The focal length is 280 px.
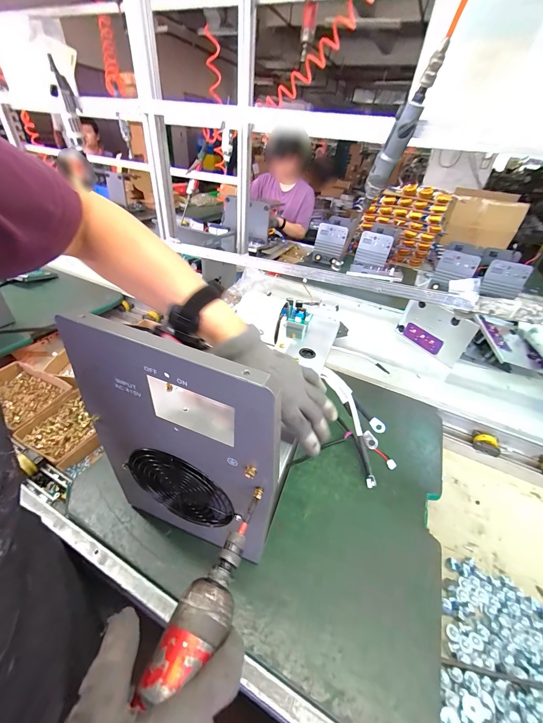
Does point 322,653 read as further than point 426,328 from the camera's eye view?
No

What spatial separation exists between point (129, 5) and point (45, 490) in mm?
1024

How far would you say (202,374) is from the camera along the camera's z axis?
8.32 inches

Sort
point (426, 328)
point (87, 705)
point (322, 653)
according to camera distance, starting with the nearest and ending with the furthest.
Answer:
point (87, 705)
point (322, 653)
point (426, 328)

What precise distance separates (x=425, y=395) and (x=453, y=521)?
30.3 centimetres

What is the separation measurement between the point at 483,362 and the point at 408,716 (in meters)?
0.917

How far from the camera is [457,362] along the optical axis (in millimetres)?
911

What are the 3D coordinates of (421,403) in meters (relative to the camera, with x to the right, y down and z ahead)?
(0.399, 0.113, 0.742)

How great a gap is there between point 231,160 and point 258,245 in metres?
0.485

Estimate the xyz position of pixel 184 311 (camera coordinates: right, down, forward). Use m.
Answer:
(-0.092, -0.053, 0.296)

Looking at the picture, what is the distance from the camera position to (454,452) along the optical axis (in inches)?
28.14

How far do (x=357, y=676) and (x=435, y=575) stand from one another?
176mm

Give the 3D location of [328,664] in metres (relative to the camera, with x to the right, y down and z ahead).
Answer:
(0.070, 0.370, 0.341)

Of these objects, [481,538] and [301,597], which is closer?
[301,597]

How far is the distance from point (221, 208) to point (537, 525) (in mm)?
2689

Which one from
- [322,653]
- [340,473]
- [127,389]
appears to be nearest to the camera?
[127,389]

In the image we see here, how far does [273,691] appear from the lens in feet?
1.062

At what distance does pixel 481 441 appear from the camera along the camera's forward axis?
2.244 feet

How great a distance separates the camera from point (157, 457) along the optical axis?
1.077 feet

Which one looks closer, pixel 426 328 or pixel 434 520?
pixel 434 520

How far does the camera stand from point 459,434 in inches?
28.33

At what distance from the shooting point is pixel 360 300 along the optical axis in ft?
4.026

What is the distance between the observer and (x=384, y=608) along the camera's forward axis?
1.241ft
